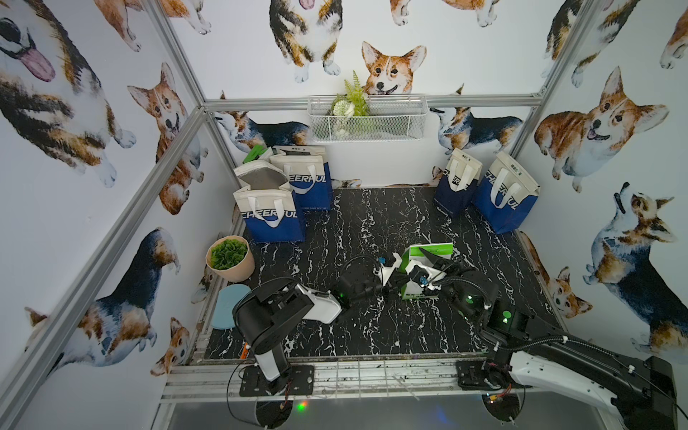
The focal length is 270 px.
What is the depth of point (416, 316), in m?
0.869
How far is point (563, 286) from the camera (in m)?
0.904
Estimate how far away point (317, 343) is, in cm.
82.2
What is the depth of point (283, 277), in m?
0.519
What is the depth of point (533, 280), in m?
0.953
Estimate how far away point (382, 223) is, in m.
1.112
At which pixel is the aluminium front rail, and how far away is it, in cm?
(423, 374), 76.8 cm
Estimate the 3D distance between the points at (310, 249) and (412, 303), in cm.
42.6
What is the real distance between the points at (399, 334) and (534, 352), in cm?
39.6
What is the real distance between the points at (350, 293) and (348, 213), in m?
0.510
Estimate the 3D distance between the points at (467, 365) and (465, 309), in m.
0.315
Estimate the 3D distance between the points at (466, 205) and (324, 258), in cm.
62.1
